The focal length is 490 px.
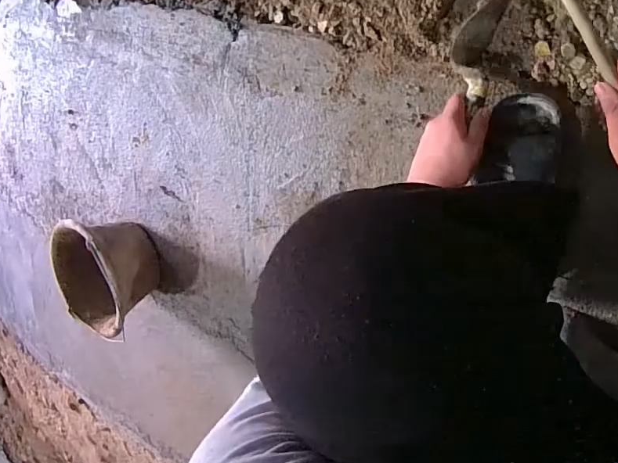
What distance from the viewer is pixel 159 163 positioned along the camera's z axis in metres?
0.950

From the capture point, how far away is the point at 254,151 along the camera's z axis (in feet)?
2.719

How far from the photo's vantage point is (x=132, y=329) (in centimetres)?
115.8

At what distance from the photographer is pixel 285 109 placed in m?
0.776

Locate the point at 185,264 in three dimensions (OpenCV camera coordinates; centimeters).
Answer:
(-26.3, 7.5, 99.9)

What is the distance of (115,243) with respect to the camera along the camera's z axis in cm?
88.4

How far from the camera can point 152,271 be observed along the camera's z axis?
1.003 meters

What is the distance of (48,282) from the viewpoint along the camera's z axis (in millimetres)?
1312

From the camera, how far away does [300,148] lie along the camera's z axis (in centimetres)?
78.8

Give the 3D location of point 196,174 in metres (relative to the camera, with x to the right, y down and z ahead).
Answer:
(-0.219, -0.101, 0.912)

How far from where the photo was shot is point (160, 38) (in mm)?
871

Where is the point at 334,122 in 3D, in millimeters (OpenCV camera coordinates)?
(39, -169, 742)
